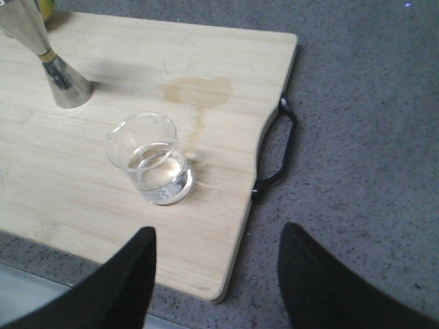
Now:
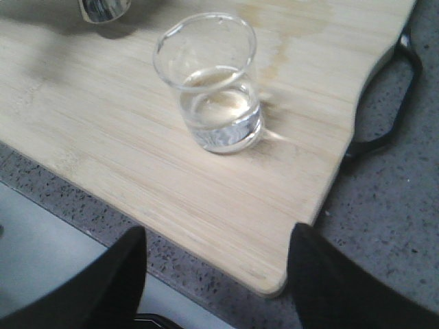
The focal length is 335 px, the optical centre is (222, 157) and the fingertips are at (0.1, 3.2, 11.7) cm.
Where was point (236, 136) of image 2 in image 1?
[174, 191]
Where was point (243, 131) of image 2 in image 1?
[178, 186]
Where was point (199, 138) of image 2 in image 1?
[148, 196]
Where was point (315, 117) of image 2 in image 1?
[229, 167]
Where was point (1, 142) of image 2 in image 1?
out of view
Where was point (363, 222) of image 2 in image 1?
[273, 235]
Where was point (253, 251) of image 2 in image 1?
[199, 272]
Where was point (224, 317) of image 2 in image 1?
[187, 324]
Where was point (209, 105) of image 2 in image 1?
[151, 171]
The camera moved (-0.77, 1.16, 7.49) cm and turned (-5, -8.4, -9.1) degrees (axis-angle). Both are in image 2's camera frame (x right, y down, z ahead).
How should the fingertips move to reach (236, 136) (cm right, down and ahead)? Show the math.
Match in image 1: (174, 191)
Lens distortion: small
Corrected for the turn = (174, 191) rotated by (5, 8.4, 9.1) degrees = (221, 157)
Parallax in y = 157 - 136 = 21 px
Pixels from centre = 157 - 157 = 0 px
Depth = (focal length * move down - pixels from centre * move ahead) / parallax = (335 * 1.16 - 0 * 7.49) / 21 = (388.6 - 0) / 21 = 388.6 / 21 = 18.5 cm
Right of the camera = (x - centre x) * depth / focal length = (236 - 222) * 18.5 / 335 = 0.8 cm
Down from the camera = (y - centre y) * depth / focal length = (136 - 157) * 18.5 / 335 = -1.2 cm
Offset = (right, down, depth) - fingertips = (0.8, -1.2, 18.5) - (0.1, 3.2, 11.7) = (0.7, -4.4, 6.8) cm
Is that point where the fingertips would close? no
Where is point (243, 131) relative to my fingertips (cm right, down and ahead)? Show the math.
Match in image 1: (178, 186)
Lens distortion: small
Corrected for the turn = (178, 186) rotated by (5, 8.4, 9.1) degrees = (226, 153)
Parallax in y = 153 - 131 = 22 px
Pixels from centre = 153 - 157 = -4 px
Depth = (focal length * move down - pixels from centre * move ahead) / parallax = (335 * 1.16 - (-4) * 7.49) / 22 = (388.6 - (-29.96)) / 22 = 418.56 / 22 = 19.0 cm
Right of the camera = (x - centre x) * depth / focal length = (243 - 222) * 19.0 / 335 = 1.2 cm
Down from the camera = (y - centre y) * depth / focal length = (131 - 157) * 19.0 / 335 = -1.5 cm
Offset = (right, down, depth) - fingertips = (1.2, -1.5, 19.0) - (0.1, 3.2, 11.7) = (1.1, -4.7, 7.3) cm
Is that point where the fingertips would close? no
